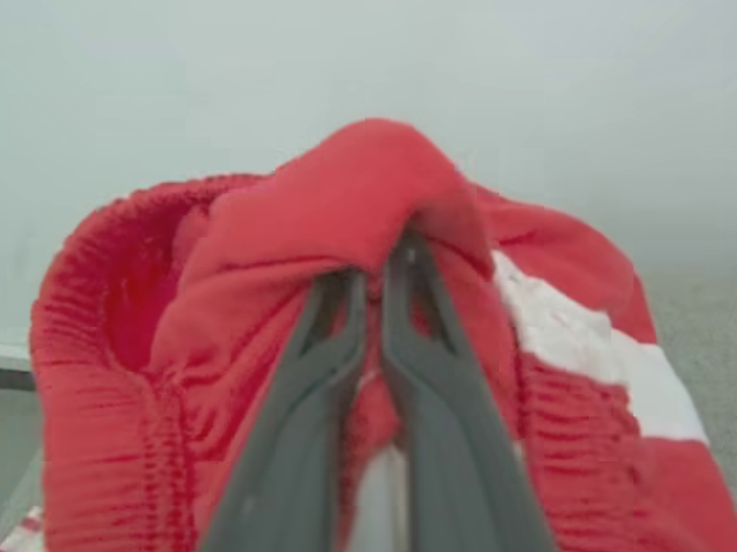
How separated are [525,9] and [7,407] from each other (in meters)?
0.67

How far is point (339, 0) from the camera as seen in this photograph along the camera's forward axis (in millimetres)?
361

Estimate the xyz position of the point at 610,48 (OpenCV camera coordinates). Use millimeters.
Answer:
(127, -120, 349)

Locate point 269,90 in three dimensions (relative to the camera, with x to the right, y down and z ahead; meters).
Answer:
(-0.061, -0.113, 0.405)

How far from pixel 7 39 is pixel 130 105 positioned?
0.287 feet

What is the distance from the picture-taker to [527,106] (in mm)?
380

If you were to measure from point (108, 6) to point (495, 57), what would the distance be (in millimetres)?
229

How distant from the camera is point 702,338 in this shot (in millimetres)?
271

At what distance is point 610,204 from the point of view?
41.1 cm

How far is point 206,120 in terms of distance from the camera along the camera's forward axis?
16.91 inches

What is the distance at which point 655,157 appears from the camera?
1.263 feet

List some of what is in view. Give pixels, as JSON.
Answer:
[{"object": "red garment", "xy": [589, 482]}]

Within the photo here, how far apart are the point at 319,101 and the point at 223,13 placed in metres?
0.07

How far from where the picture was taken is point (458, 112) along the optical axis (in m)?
0.39

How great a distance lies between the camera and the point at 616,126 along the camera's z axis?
1.239 feet
